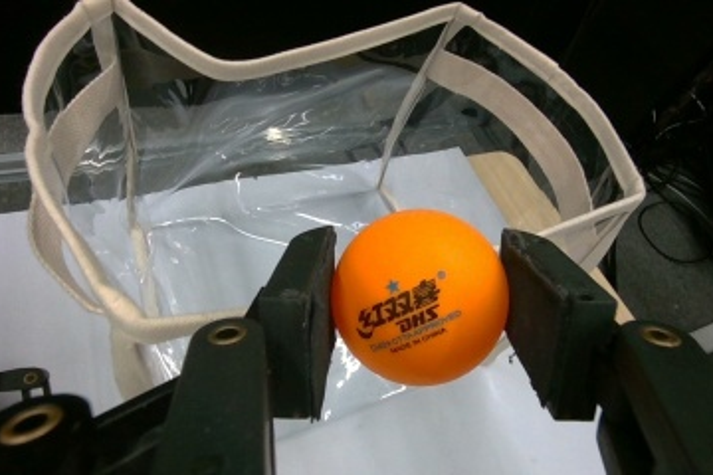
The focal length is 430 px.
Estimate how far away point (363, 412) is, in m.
0.327
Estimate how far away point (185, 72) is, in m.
0.241
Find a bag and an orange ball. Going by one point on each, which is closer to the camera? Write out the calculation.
Bag: pixel (203, 153), depth ≈ 33.8 cm
Orange ball: pixel (418, 297), depth ≈ 7.2 cm
Compare the depths: 7.2 < 33.8
Closer to the camera: orange ball
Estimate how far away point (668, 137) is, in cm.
165.5
